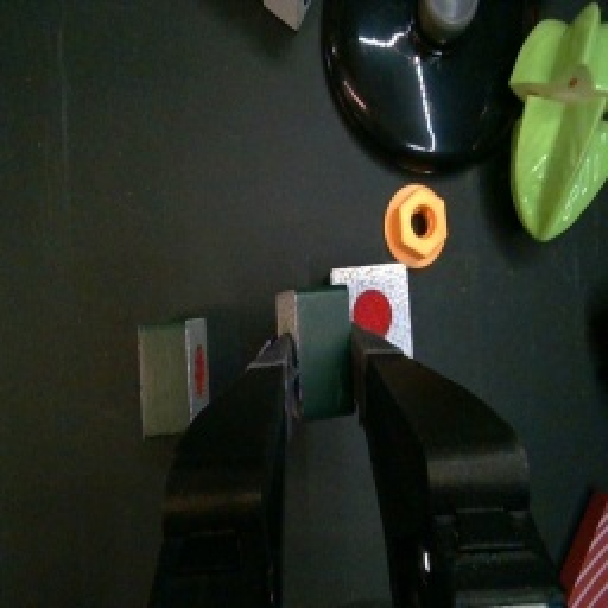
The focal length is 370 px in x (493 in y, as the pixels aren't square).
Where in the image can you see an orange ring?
[416,224]

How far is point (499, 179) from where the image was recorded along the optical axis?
0.202 meters

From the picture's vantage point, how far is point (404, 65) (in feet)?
0.605

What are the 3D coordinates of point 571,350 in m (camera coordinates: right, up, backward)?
(0.144, -0.020, -0.200)

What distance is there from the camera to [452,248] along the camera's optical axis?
197 millimetres

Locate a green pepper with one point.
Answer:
[561,108]

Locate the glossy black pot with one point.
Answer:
[433, 72]

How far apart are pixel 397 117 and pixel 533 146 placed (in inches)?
2.53

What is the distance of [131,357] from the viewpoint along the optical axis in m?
0.184

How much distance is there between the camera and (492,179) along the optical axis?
20.1 centimetres

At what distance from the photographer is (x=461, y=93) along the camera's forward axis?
0.616ft

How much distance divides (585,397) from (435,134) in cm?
13.4

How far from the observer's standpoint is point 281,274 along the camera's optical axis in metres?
0.190

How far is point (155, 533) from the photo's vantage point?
0.180 meters

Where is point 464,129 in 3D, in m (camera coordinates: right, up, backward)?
(0.080, 0.065, -0.187)
